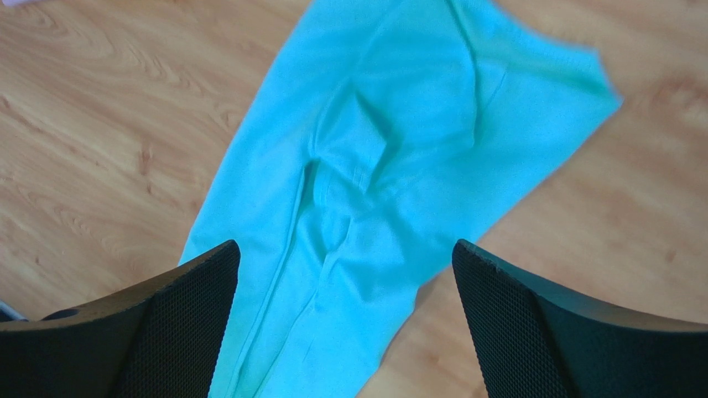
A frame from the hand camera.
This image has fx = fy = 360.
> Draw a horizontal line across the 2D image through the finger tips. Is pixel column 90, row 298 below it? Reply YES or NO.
YES.
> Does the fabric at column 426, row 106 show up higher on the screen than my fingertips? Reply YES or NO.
YES.
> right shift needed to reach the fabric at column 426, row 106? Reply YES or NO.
YES
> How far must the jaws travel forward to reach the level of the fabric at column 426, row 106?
The fabric at column 426, row 106 is 0.175 meters ahead.
